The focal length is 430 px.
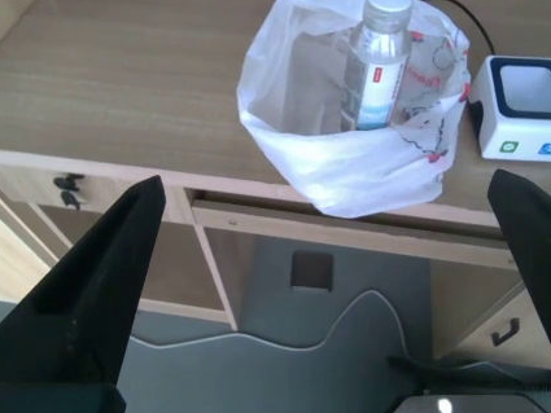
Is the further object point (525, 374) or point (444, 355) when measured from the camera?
point (525, 374)

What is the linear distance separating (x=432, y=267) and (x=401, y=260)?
0.275 ft

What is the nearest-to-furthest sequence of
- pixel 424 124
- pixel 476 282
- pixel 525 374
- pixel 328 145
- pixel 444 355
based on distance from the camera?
pixel 328 145 → pixel 424 124 → pixel 476 282 → pixel 444 355 → pixel 525 374

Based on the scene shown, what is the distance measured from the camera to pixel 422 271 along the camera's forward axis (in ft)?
3.80

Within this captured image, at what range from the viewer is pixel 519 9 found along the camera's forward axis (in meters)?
0.66

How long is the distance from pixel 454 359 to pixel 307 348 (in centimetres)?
33.8

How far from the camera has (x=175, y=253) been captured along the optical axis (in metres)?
1.05

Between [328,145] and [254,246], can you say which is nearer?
[328,145]

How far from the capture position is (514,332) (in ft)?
2.39

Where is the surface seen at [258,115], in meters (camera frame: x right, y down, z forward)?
(-0.017, -0.090, 0.430)

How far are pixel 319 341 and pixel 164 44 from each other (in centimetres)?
76.9

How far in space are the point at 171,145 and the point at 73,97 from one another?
0.16 metres

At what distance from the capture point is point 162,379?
1.02 m

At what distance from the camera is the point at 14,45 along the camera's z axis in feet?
2.00

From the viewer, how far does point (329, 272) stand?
115.9 cm

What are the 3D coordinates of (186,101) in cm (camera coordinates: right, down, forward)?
(-11.4, -13.3, 54.7)

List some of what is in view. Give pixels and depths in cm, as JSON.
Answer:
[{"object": "bag", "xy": [311, 159], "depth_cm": 38.8}]

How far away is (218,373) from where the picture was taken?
1022mm
